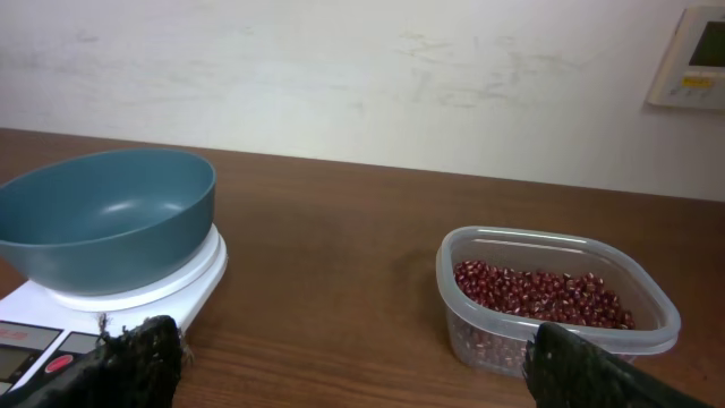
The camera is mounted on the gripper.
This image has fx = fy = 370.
Operator: Please say if the scale near (49, 319) is on the left or right of the tool.
Robot: Left.
Operator: I want to know the distance between the gripper fingertips and the bowl near (107, 214).
Robot: About 36.9 centimetres.
Operator: In gripper-forward terms, how far away is the scale near (49, 319) from the tips?
Robot: About 14.5 centimetres.
